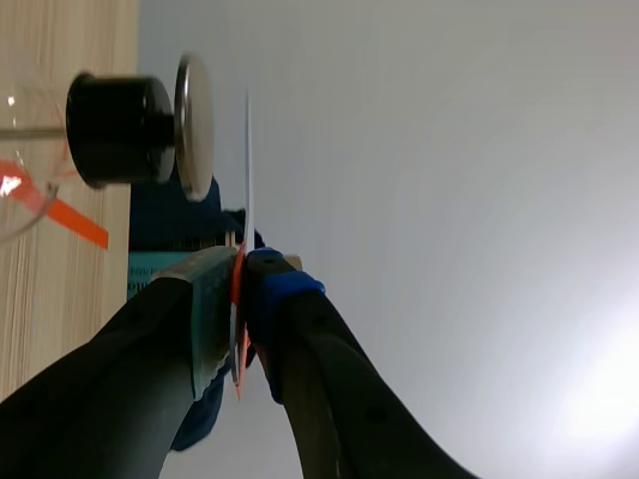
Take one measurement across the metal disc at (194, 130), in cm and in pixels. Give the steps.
True span ≈ 5.0 cm
Endpoints: (194, 54), (194, 200)
Span in pixels = 200 − 54 = 146 px
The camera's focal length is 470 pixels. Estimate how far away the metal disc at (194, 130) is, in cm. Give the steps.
Depth = focal length × true span / span in pixels = 470 × 5.0 / 146 = 16.1 cm
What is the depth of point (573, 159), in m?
1.04
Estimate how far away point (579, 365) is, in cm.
138.3
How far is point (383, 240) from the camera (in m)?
1.14
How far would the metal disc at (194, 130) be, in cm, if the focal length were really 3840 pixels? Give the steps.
Depth = focal length × true span / span in pixels = 3840 × 5.0 / 146 = 131.5 cm
